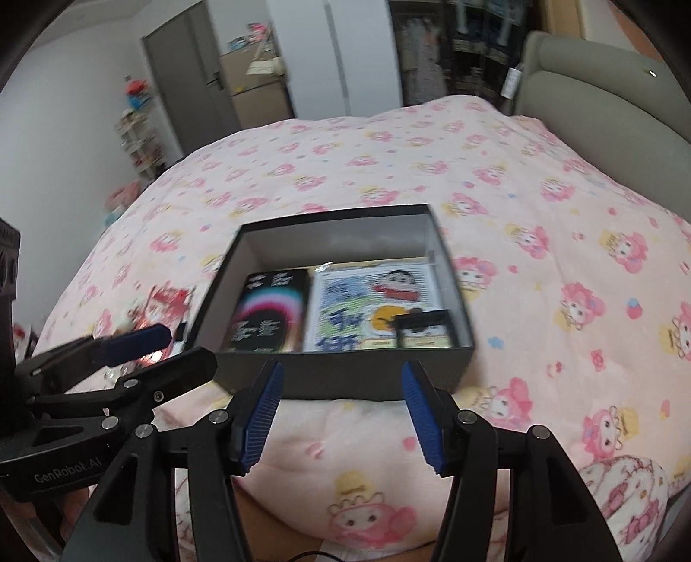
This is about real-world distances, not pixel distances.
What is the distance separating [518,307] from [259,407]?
0.354 m

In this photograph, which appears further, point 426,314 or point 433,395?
point 426,314

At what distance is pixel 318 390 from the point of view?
27.1 centimetres

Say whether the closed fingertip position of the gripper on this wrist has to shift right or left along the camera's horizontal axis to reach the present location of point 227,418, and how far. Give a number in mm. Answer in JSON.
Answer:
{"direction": "left", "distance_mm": 38}

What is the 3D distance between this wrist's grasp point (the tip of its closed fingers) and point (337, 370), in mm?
115

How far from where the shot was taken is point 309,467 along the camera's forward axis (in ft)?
0.766

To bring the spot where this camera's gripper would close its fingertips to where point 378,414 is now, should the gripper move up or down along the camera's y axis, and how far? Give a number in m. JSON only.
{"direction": "down", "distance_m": 0.090}

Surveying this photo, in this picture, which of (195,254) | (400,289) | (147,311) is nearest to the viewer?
(400,289)

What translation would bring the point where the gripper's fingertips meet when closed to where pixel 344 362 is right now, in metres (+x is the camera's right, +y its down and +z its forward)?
(0.001, 0.022, 0.100)

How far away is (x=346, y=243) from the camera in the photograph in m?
0.408

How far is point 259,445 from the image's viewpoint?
0.078 meters

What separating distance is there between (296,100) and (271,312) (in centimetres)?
184.6

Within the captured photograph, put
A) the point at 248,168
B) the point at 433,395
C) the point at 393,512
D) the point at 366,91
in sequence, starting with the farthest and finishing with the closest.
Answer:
the point at 366,91 > the point at 248,168 > the point at 393,512 > the point at 433,395

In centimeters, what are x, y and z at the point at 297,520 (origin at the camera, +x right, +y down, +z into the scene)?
(-4.5, 22.6, 19.5)

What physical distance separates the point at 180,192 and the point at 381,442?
886mm

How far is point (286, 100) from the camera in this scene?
1.550 meters

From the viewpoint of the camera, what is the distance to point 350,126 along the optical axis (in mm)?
870

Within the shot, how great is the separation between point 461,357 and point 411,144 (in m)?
0.741

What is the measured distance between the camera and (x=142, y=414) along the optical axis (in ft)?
0.241

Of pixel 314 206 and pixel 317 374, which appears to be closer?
pixel 317 374

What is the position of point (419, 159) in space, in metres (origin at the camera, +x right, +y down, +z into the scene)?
(0.213, -0.372, 0.640)

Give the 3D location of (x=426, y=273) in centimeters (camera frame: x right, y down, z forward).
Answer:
(11.4, -2.9, 34.9)

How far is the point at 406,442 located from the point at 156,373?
22.9cm

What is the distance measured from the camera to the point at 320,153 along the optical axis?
2.462 ft

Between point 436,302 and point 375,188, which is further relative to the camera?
point 375,188

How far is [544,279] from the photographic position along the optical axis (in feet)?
1.057

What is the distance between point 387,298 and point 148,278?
0.519 meters
